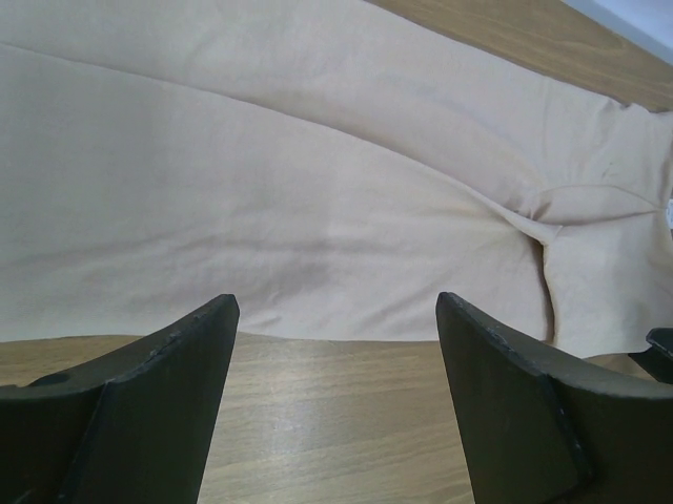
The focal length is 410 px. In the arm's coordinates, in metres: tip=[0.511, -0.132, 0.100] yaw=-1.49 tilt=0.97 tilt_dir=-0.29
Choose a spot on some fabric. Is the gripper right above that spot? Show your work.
Fabric: at (330, 163)
Going straight down, the gripper lands at: (266, 281)
Error right in the picture: about 0.040 m
Error up in the picture: about 0.068 m
Picture right, in the arm's axes = (cos(yaw), sin(yaw)) = (cos(-1.49), sin(-1.49)) = (0.081, -0.997)
Picture up, in the arm's axes = (-sin(yaw), cos(yaw)) = (0.997, 0.081)
Move = error right * picture right + error up * picture up = 0.040 * (0.081, -0.997) + 0.068 * (0.997, 0.081) = (0.071, -0.034) m
Goal = tip + move = (0.511, -0.132) + (0.071, -0.034) = (0.582, -0.166) m
Length of the move = sqrt(0.071^2 + (-0.034)^2) = 0.079 m
Lined up (within 0.02 m)? 0.079 >= 0.02, so no
